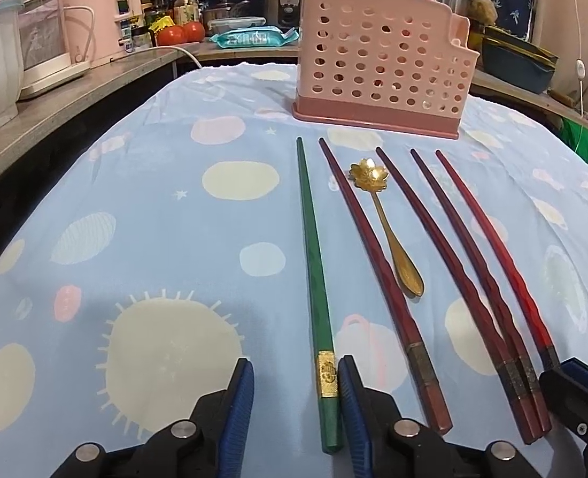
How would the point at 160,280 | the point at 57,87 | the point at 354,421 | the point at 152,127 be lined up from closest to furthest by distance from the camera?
the point at 354,421 → the point at 160,280 → the point at 152,127 → the point at 57,87

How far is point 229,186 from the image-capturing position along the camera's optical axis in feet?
0.707

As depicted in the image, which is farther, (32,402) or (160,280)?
(160,280)

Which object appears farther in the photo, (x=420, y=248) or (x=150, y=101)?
(x=150, y=101)

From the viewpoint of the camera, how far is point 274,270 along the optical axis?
161 millimetres

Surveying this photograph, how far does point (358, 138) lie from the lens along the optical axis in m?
0.281

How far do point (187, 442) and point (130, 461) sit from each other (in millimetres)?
18

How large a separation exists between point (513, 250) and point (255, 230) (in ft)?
0.544

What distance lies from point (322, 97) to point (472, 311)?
239 mm

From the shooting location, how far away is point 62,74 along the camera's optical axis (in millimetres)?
425

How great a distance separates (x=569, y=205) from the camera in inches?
9.38

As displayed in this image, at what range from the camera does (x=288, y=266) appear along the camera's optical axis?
16.3 centimetres

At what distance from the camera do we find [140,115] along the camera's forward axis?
1.075ft

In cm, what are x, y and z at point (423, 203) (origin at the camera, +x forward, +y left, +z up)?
(21.3, -8.8, 2.6)

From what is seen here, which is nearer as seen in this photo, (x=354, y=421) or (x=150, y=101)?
(x=354, y=421)

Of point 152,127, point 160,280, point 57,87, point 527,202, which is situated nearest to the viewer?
point 160,280

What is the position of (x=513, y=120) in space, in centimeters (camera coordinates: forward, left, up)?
(44.5, -37.0, 21.5)

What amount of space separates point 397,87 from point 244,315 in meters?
0.269

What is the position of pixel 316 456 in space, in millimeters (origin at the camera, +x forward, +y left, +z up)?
(95, -8, -74)

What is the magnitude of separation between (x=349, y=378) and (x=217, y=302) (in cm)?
7.0

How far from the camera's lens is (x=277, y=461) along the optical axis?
0.093 meters

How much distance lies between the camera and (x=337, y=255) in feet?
0.559

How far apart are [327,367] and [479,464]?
71 mm
